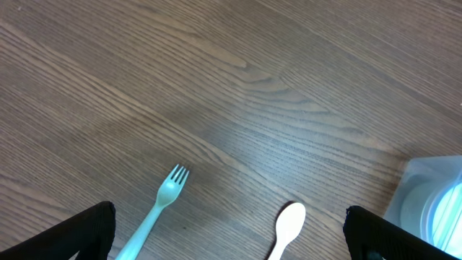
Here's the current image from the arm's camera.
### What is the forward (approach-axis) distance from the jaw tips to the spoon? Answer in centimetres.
around 15cm

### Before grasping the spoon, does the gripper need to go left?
no

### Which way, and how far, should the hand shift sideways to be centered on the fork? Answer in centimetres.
8cm left

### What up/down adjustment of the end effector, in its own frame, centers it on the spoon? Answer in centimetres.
17cm down

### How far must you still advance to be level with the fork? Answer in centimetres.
around 16cm

